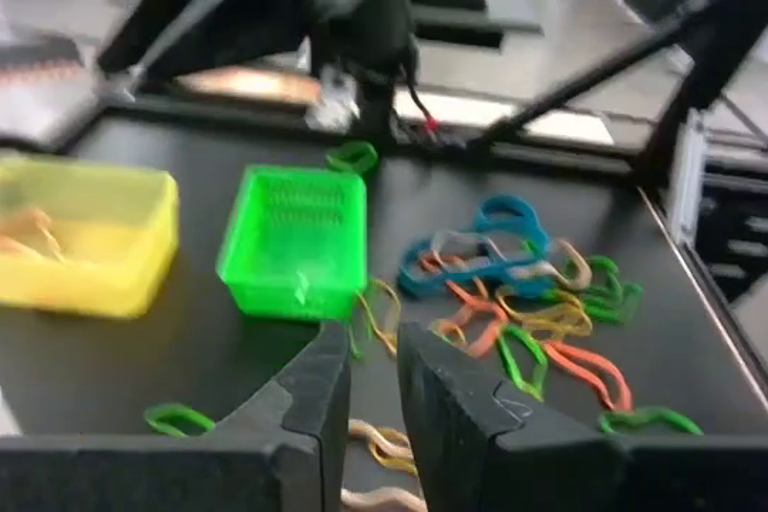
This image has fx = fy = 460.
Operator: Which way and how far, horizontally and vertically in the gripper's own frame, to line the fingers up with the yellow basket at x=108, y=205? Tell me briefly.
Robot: You'd move 22.9 centimeters to the left and 4.7 centimeters down.
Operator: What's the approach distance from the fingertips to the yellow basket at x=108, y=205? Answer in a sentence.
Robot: The gripper's remaining advance to be level with the yellow basket at x=108, y=205 is 34.1 centimeters.
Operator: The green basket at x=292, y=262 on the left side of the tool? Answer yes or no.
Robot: yes
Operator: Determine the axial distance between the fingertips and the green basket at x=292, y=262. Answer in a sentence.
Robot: Moving straight along its axis, the tool tip reaches the level of the green basket at x=292, y=262 after 32.0 centimeters.
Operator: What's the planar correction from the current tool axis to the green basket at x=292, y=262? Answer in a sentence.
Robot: Move the gripper 5.0 centimeters to the left and 9.8 centimeters down.
